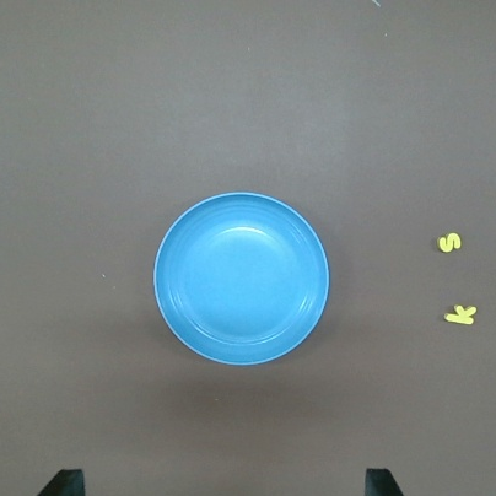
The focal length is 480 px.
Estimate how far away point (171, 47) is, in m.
0.515
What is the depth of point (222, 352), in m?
0.557
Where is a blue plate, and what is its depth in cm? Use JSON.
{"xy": [241, 264], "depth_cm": 55.0}
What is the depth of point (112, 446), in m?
0.595
